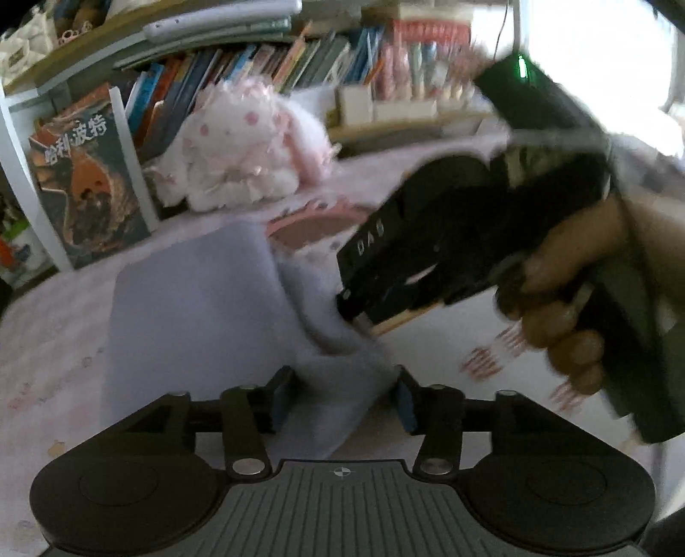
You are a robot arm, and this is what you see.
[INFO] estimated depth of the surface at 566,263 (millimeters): 97
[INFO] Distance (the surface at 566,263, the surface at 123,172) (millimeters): 454
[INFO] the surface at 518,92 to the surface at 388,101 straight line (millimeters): 470
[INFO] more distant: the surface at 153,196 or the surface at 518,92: surface at 153,196
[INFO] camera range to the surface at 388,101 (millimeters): 497
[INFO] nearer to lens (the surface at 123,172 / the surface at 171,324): surface at 171,324
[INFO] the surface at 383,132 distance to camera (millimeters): 505
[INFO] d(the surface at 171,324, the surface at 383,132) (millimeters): 473
